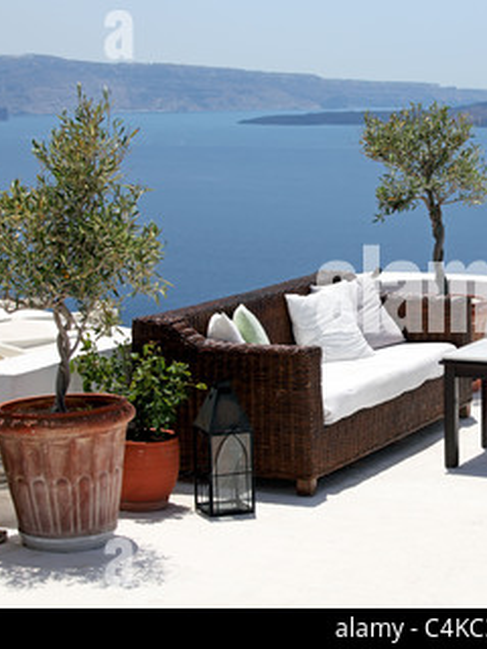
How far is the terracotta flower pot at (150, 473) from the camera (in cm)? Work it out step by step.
Opposite edges: (150, 441), (150, 511)
True size ≈ 27.4 cm
Apparent size = 511 - 441 = 70 px
Focal length ≈ 1470 px
Distance = focal length × true size / apparent size = 1470 × 27.4 / 70 = 575.4 cm
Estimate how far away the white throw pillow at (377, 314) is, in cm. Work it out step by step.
Opposite edges: (358, 274), (391, 345)
True size ≈ 40.0 cm
Apparent size = √((391 - 358)² + (345 - 274)²) = 78 px
Distance = focal length × true size / apparent size = 1470 × 40.0 / 78 = 753.8 cm
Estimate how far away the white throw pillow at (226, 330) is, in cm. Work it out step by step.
Opposite edges: (206, 336), (242, 336)
True size ≈ 15.0 cm
Apparent size = 242 - 206 = 36 px
Distance = focal length × true size / apparent size = 1470 × 15.0 / 36 = 612.5 cm
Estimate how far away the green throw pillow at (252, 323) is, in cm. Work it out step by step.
Opposite edges: (239, 305), (265, 345)
True size ≈ 20.9 cm
Apparent size = √((265 - 239)² + (345 - 305)²) = 48 px
Distance = focal length × true size / apparent size = 1470 × 20.9 / 48 = 640.1 cm
